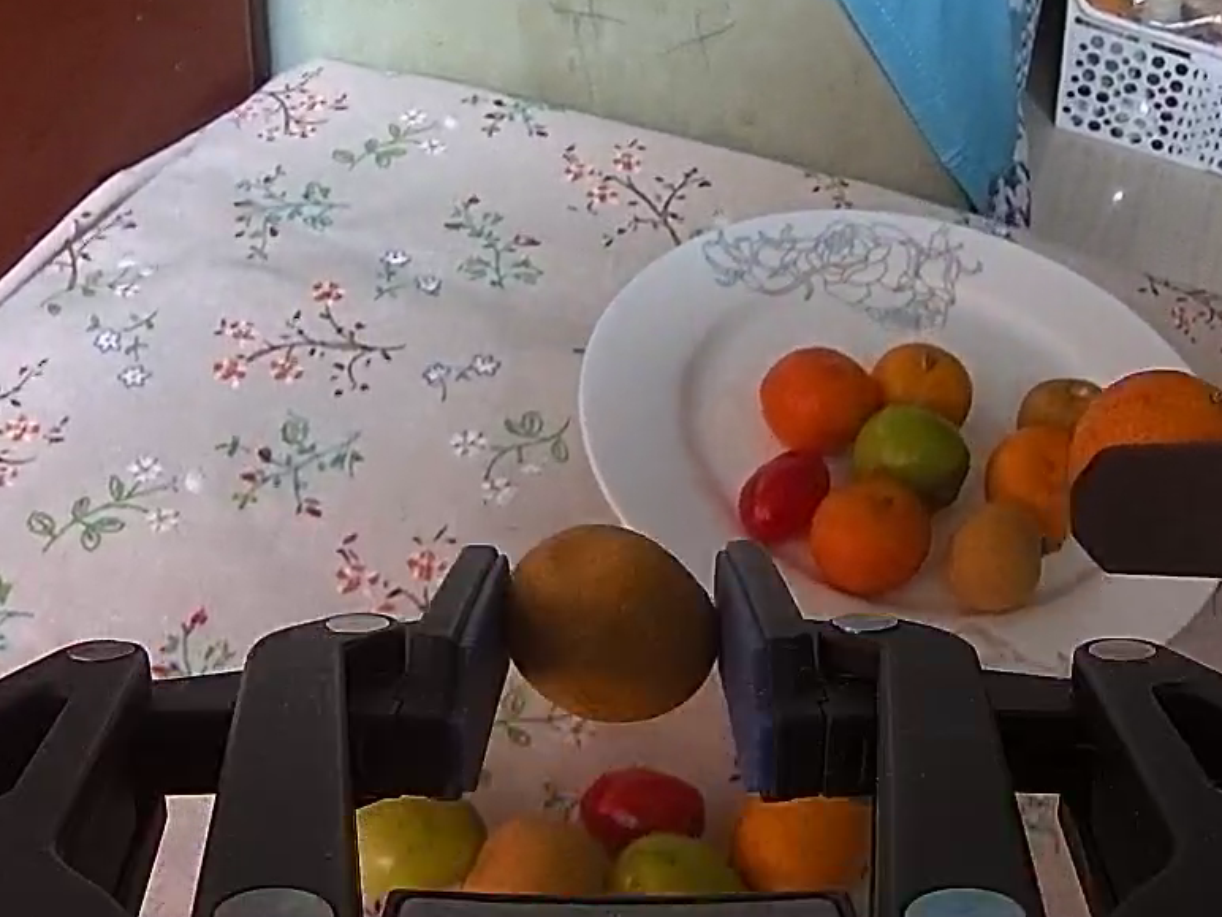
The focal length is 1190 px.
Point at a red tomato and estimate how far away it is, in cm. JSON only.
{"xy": [624, 805], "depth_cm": 23.6}
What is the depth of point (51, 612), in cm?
27.5
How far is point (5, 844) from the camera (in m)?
0.063
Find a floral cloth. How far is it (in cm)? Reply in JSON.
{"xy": [290, 369], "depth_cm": 36.1}
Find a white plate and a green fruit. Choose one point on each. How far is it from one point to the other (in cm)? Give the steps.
White plate: at (686, 341), depth ≈ 37.0 cm
Green fruit: at (906, 441), depth ≈ 31.3 cm
Difference in the image plane ≈ 6.2 cm
Depth difference = 37.0 - 31.3 = 5.7 cm
Straight-line distance = √(difference in the image plane² + depth difference²) = √(6.2² + 5.7²) = 8.4 cm
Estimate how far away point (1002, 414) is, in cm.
35.9
